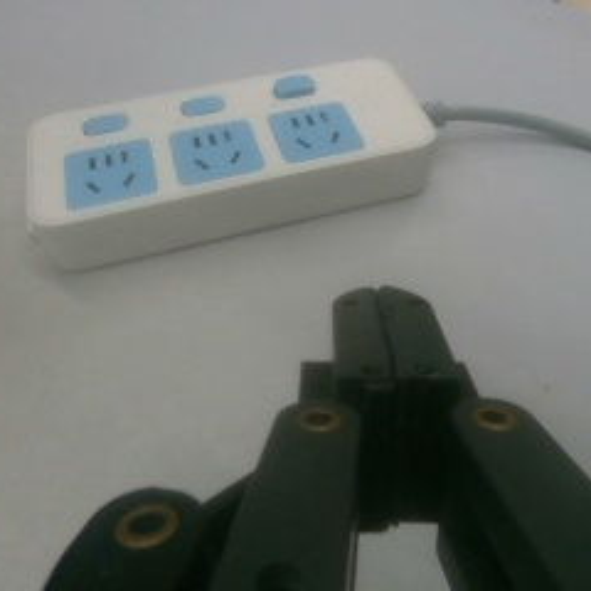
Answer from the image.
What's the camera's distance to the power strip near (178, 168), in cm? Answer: The camera is 21.1 cm from the power strip near (178, 168).
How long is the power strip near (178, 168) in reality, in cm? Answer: It comes to about 16.5 cm.
